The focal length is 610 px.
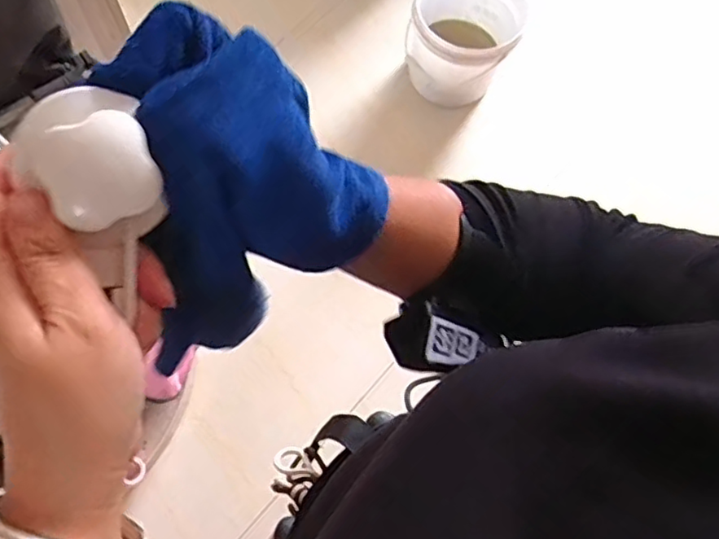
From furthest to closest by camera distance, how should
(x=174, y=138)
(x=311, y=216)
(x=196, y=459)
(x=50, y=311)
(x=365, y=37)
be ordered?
1. (x=365, y=37)
2. (x=196, y=459)
3. (x=311, y=216)
4. (x=174, y=138)
5. (x=50, y=311)

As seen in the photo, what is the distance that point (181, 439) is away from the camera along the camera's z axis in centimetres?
130.0

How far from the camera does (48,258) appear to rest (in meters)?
0.20

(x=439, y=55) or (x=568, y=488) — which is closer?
(x=568, y=488)

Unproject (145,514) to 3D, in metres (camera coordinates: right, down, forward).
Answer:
(-0.442, 0.501, 1.237)

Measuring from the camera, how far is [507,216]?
0.34 m

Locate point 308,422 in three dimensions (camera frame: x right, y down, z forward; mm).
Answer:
(-116, 335, 1342)

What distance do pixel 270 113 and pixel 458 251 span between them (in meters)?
0.14

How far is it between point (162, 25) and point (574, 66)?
5.157 ft

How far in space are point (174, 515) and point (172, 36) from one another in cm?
123.2

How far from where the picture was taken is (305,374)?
134.3 centimetres

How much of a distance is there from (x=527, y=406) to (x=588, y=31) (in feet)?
4.87

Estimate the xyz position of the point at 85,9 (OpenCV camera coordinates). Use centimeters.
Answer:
(-39.0, -37.0, 82.3)

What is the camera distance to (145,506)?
1.24 m

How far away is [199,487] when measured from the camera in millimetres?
1285

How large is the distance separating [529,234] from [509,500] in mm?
161

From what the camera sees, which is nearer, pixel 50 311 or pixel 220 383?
pixel 50 311

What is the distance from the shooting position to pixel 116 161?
21.0cm

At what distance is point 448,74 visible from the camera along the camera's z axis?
53.15 inches

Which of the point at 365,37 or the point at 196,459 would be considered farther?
the point at 365,37

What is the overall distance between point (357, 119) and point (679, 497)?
1.44 metres

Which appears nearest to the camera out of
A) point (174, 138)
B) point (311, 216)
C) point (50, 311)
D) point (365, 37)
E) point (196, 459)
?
point (50, 311)

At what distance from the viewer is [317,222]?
274mm
